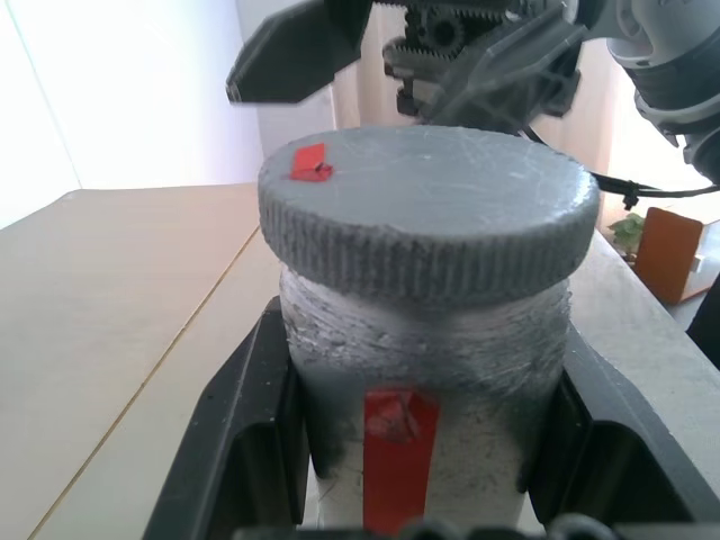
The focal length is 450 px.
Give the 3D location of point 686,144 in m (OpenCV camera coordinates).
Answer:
(0.207, -0.082, 0.277)

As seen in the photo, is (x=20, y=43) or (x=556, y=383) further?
(x=20, y=43)

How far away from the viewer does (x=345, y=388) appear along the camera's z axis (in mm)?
61

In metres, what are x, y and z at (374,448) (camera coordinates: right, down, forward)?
(0.002, 0.025, 0.064)

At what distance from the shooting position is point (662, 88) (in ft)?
0.813

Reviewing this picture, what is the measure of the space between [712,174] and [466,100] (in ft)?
0.912

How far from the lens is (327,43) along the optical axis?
0.152m

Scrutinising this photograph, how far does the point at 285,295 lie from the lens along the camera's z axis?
2.62 inches

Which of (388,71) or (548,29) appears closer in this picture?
(548,29)

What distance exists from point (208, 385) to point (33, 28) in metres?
0.950

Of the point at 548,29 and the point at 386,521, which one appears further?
the point at 548,29

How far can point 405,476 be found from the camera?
0.215 ft

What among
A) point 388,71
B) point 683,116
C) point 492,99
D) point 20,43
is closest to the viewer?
point 492,99

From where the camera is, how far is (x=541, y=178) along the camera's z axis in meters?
0.063

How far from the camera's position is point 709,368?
28.3 centimetres

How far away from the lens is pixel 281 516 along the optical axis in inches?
2.69

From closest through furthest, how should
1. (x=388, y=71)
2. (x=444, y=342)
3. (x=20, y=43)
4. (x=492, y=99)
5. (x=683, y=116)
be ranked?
1. (x=444, y=342)
2. (x=492, y=99)
3. (x=388, y=71)
4. (x=683, y=116)
5. (x=20, y=43)

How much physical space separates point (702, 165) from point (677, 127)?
0.036m

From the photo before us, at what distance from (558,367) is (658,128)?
0.283m

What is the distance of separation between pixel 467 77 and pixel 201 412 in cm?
8.6

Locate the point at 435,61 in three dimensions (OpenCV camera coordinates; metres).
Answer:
(0.024, -0.067, 0.140)

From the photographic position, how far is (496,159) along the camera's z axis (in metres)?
0.067

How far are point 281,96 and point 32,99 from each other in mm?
821
